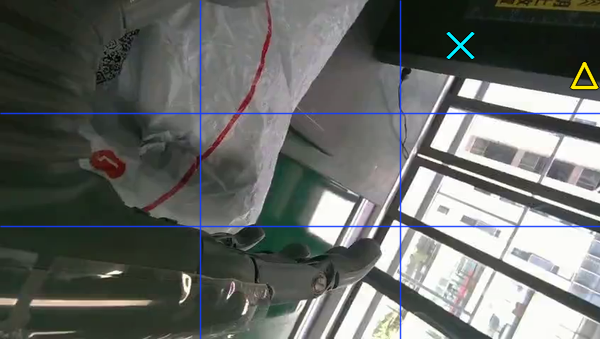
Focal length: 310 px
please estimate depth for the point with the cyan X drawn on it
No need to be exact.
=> About 12 inches.
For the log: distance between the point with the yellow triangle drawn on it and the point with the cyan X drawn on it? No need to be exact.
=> About 4 inches.
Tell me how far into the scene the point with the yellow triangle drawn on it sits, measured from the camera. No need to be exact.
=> About 10 inches.
